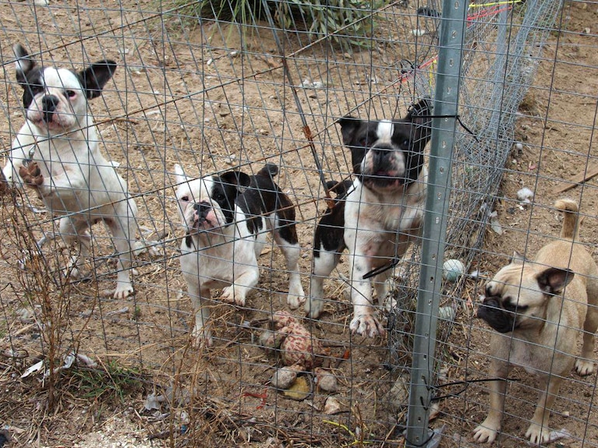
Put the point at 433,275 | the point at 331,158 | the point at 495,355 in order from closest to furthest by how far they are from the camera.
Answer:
1. the point at 433,275
2. the point at 495,355
3. the point at 331,158

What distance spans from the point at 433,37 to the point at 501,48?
1.90 metres

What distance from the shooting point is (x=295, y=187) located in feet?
18.5

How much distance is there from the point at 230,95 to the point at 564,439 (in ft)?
15.2

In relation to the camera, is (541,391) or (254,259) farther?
(254,259)

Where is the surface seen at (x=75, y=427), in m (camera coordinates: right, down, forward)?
(-1.19, 1.08, 3.47)

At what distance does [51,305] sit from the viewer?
11.4ft

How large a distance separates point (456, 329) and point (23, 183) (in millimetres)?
2785

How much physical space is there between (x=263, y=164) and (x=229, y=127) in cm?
105

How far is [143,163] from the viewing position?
594 centimetres

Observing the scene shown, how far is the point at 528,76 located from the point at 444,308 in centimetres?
263

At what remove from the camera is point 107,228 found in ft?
15.9

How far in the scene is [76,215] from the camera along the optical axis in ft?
14.3

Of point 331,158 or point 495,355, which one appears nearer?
point 495,355

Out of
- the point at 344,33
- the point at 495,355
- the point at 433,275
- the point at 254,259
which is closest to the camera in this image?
the point at 433,275

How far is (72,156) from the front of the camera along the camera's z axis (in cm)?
446

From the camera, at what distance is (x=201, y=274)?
153 inches

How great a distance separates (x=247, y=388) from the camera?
12.1 ft

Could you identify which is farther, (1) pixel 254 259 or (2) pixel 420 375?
(1) pixel 254 259

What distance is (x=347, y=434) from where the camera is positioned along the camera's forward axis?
3393 mm

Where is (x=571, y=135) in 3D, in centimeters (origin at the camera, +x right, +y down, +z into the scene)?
(270, -87, 649)

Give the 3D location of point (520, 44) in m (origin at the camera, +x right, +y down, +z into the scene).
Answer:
(1.83, -1.49, 5.41)

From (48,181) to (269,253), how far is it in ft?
5.92
